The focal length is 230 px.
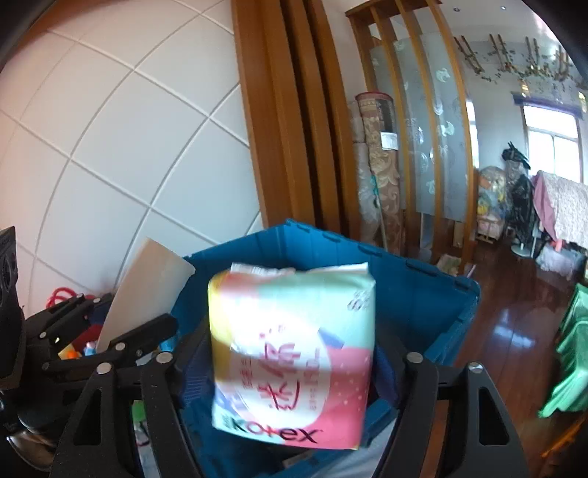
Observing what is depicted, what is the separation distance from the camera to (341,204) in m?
1.054

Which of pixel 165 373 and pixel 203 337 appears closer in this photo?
pixel 165 373

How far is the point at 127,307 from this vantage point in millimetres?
117

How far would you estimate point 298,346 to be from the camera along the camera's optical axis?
0.081 metres

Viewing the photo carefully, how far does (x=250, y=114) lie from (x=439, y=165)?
1.041 metres

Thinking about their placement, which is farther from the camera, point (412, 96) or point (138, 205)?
point (412, 96)

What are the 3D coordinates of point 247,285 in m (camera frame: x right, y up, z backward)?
(-0.017, -0.014, -0.089)

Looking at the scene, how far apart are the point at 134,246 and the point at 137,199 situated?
0.591ft

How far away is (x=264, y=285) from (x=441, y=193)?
1.374 meters

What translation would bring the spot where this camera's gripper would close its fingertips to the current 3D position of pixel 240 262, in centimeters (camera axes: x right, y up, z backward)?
(-14.0, 0.2, -51.7)

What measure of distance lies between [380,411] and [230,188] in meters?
0.892

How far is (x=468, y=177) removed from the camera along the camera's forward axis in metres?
0.863

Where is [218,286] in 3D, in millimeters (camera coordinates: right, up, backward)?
(-29, -15, -90)

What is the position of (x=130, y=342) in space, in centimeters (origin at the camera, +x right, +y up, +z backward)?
(-9.6, -5.6, -10.4)

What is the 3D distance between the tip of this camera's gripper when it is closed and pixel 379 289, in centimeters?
34.1

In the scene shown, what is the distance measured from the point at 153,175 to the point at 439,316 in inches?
36.91

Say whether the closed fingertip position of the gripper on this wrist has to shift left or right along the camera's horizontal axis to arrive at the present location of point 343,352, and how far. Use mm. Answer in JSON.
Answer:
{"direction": "right", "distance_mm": 20}

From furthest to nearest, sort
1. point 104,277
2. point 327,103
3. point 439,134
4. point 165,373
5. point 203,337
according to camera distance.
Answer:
point 439,134 → point 327,103 → point 104,277 → point 203,337 → point 165,373

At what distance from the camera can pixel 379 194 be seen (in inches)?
43.94

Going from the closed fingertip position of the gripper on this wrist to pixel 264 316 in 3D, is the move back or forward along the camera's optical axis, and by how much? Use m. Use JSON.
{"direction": "back", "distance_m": 0.045}

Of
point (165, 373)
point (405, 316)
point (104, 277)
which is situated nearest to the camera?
point (165, 373)

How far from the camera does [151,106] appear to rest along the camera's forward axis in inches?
24.11

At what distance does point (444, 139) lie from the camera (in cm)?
94.7

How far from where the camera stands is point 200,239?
0.872 meters

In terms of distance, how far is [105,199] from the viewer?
2.030 feet

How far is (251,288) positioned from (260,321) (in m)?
0.013

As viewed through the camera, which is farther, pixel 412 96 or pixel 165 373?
pixel 412 96
